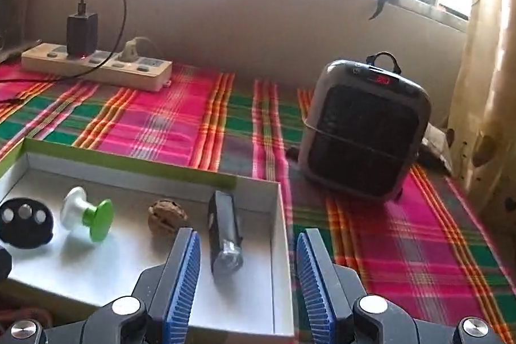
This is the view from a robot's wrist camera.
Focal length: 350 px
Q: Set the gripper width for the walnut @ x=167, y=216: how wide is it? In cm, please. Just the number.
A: 2.9
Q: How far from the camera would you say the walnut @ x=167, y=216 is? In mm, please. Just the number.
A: 250
